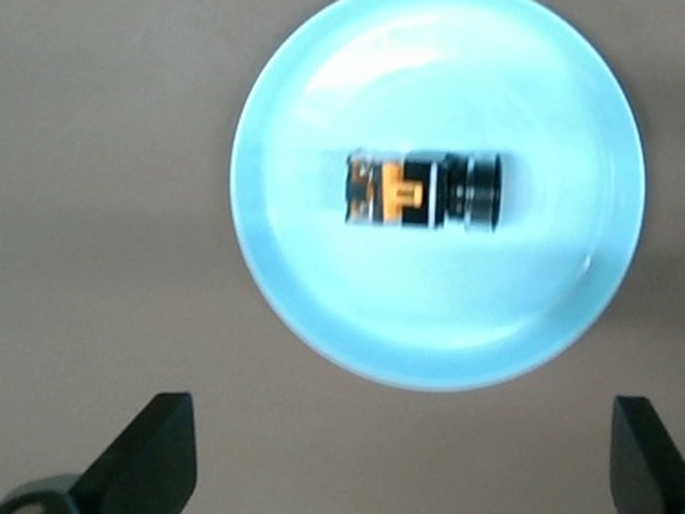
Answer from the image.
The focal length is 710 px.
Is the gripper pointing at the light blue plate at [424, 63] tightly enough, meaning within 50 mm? no
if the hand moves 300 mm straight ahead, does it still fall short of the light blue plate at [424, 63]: no
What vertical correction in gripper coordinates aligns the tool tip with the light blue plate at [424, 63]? 95 mm up
